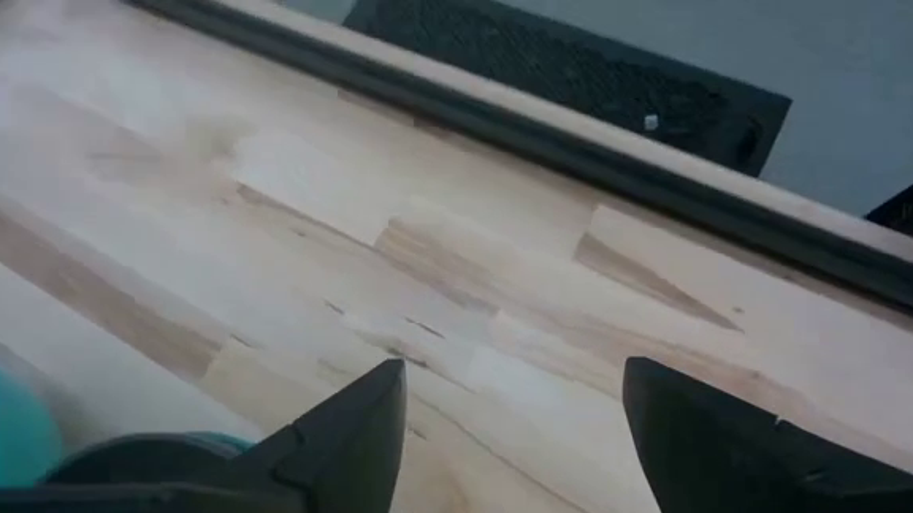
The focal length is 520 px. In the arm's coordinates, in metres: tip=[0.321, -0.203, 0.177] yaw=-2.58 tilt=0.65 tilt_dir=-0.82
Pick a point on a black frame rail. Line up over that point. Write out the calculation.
Black frame rail: pixel (804, 246)
Where the gripper would land: (532, 413)
Gap right in the picture ≈ 0.155 m
Gap up in the picture ≈ 0.091 m
Picture right, in the arm's axes = (cos(yaw), sin(yaw)) = (cos(-2.58), sin(-2.58)) = (-0.846, -0.533)
Picture up, in the arm's axes = (-sin(yaw), cos(yaw)) = (0.533, -0.846)
Move = gap right * picture right + gap up * picture up = 0.155 * (-0.846, -0.533) + 0.091 * (0.533, -0.846) = (-0.083, -0.160) m
New position = tip + move = (0.321, -0.203) + (-0.083, -0.160) = (0.238, -0.363) m
Distance to move = sqrt((-0.083)^2 + (-0.160)^2) = 0.180 m
Lined up already (within 0.02 m)? 0.180 >= 0.02, so no
